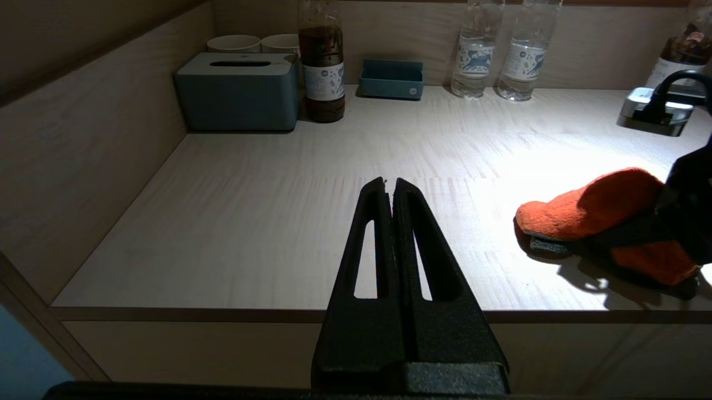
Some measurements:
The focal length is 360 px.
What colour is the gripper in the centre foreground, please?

It is black.

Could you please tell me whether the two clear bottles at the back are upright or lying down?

They are upright.

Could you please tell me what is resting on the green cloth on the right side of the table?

The cloth is actually orange, with a black gripper on it.

I want to know how far pixel 23,105 is from the camera. (in centimetres) A rough figure will do.

Roughly 28 centimetres

